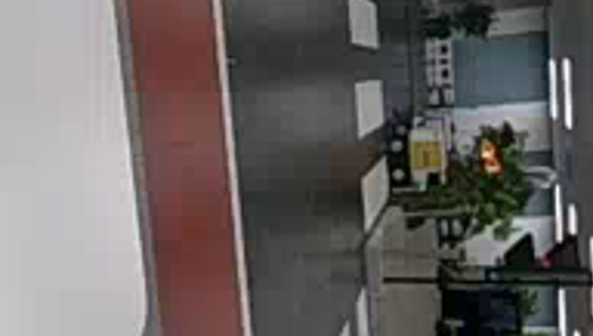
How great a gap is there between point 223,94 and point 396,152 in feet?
20.76

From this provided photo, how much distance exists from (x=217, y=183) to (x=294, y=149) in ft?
4.67

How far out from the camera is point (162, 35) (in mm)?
2485

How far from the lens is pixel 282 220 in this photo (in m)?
3.98

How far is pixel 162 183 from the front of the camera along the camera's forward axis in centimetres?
242.1

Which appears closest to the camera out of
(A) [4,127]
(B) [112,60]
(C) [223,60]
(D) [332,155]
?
(A) [4,127]

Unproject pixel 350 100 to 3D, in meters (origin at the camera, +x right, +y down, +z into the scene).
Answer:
(0.489, -0.652, 6.569)

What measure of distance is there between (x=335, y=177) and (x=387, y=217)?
9.689ft

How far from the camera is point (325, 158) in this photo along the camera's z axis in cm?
526.9

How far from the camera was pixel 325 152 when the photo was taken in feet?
17.31

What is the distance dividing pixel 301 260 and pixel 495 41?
12089mm

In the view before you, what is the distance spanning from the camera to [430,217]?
30.191ft

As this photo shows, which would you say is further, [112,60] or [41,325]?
[112,60]

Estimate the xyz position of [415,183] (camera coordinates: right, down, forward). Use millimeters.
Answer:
(1514, 204, 9108)

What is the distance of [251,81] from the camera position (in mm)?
3527

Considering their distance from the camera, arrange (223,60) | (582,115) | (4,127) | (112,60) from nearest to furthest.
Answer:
(4,127), (112,60), (223,60), (582,115)

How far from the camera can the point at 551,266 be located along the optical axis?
653.4 centimetres

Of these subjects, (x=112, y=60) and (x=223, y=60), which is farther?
(x=223, y=60)

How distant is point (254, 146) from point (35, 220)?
3.12m

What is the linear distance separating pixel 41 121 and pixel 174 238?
213.5cm

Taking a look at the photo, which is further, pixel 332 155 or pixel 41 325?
pixel 332 155

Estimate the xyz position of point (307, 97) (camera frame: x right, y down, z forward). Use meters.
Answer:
(0.056, -0.496, 4.746)

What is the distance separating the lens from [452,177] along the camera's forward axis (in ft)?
31.39
